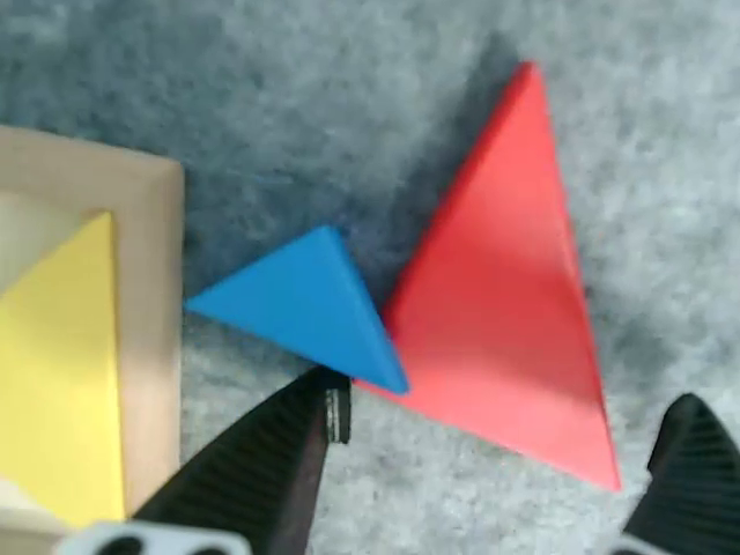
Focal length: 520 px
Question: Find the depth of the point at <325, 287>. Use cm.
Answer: 9.8 centimetres.

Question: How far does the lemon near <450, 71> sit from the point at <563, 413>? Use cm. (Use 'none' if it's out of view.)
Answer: none

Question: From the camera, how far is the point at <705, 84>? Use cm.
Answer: 8.9 centimetres.

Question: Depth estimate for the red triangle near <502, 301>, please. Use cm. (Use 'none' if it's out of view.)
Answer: 9.8 centimetres.

